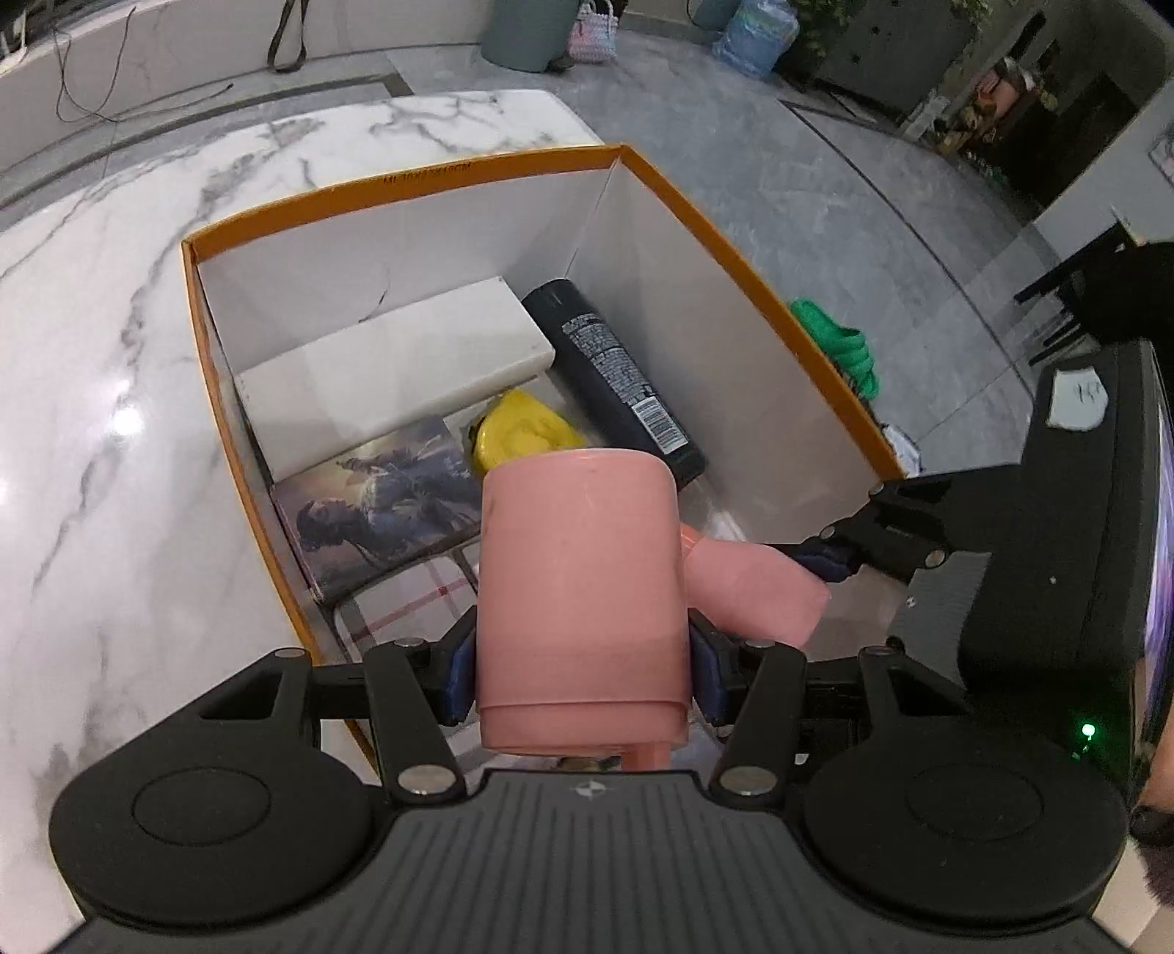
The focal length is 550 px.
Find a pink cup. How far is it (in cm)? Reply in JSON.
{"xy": [580, 588], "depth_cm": 11.4}
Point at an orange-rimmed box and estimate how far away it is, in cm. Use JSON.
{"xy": [470, 177], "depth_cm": 21.0}
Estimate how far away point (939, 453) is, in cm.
110.3
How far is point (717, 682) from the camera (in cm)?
10.4
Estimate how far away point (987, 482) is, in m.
0.156
